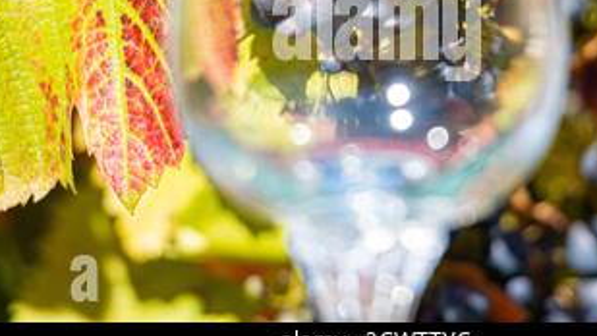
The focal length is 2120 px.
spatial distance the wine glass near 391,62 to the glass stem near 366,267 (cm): 4.3
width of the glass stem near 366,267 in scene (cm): 1.9
